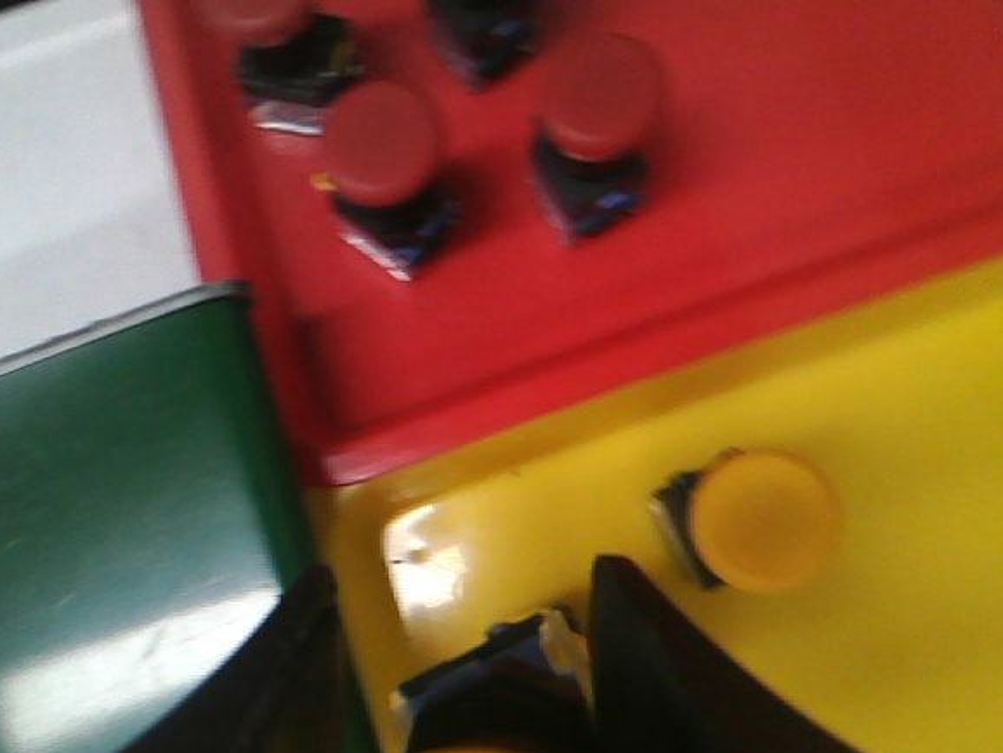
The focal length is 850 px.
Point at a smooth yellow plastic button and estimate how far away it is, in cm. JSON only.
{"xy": [764, 510], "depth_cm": 22.7}
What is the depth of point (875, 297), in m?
0.282
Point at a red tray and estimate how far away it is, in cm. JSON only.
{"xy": [837, 148], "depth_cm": 32.1}
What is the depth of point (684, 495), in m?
0.269
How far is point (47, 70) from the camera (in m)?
0.349
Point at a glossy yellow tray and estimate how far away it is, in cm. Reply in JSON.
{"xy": [894, 391], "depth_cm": 30.5}
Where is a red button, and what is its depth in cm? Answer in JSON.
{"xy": [601, 87], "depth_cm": 24.9}
